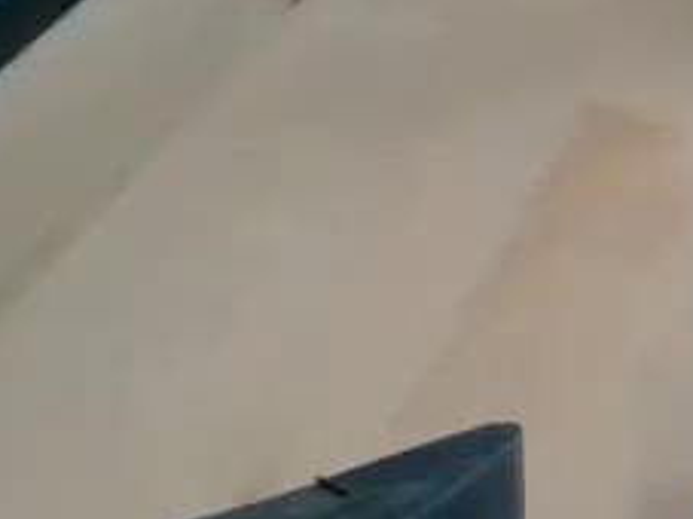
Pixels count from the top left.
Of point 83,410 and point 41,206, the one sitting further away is point 41,206.
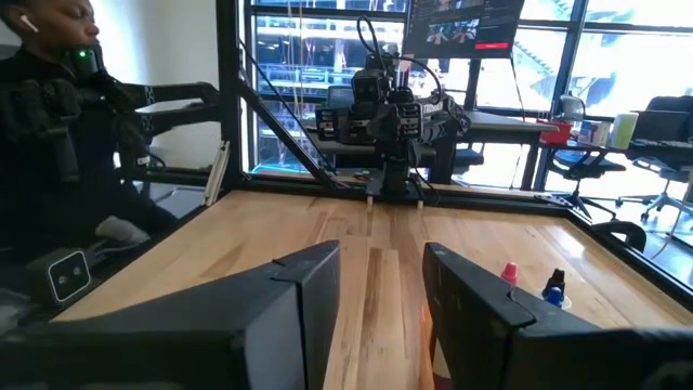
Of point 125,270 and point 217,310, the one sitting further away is point 125,270.
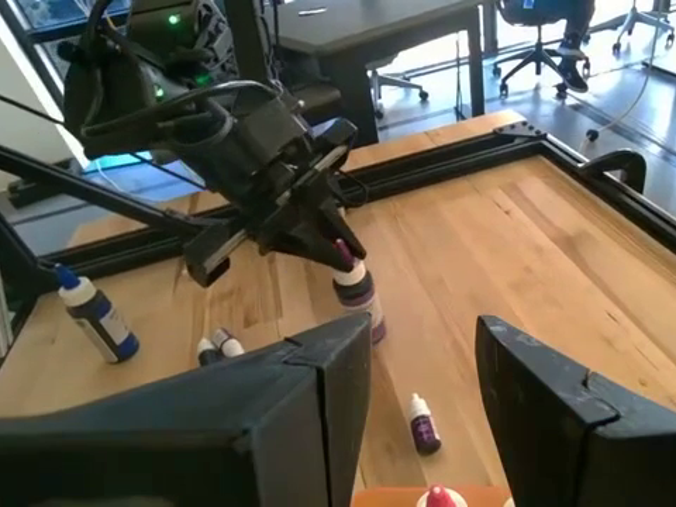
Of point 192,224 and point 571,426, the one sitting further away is point 192,224.
